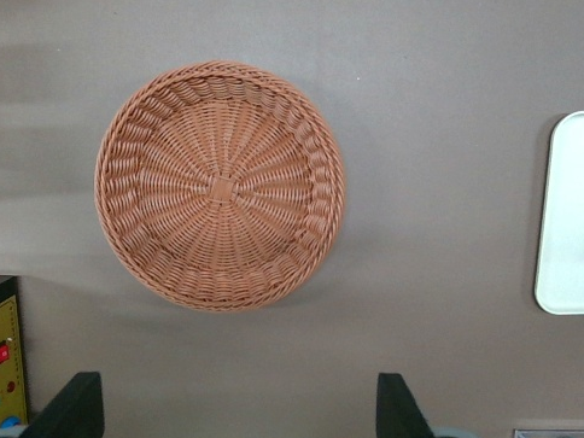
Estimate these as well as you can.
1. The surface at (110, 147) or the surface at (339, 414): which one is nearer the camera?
The surface at (110, 147).
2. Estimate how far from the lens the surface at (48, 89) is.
57.3 cm.
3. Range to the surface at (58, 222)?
60.3 cm.
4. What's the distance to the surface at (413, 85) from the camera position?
58.3 cm.
